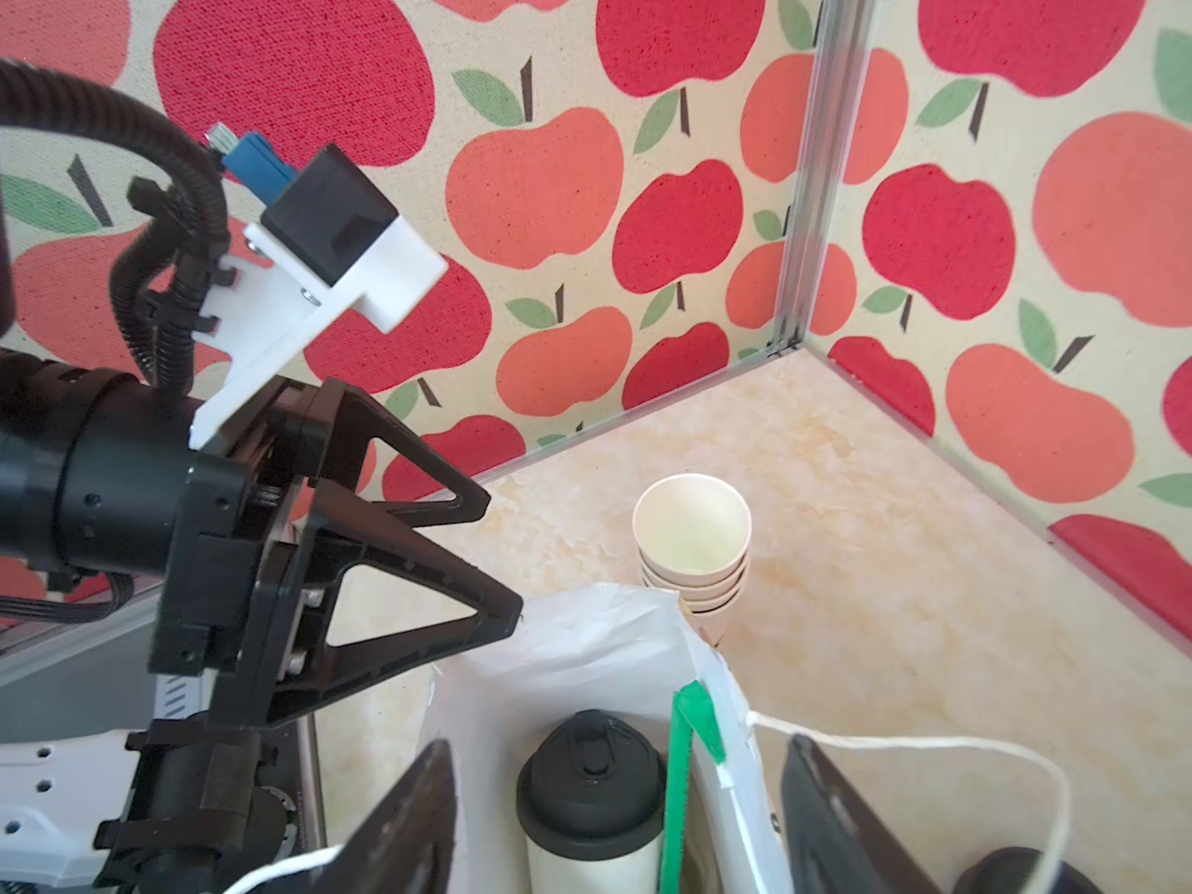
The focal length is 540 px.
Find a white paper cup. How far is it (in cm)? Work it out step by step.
Location: (691, 523)
Edge pixels: (633, 533), (751, 528)
Apparent size = sqrt((751 - 633)^2 + (533 - 528)^2) = 118 px
Actual size: about 9.0 cm
Distance from the camera = focal length * actual size / apparent size = 540 * 9.0 / 118 = 41.2 cm
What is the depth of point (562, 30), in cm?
47.1
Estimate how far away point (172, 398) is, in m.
0.172
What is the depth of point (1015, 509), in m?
0.604
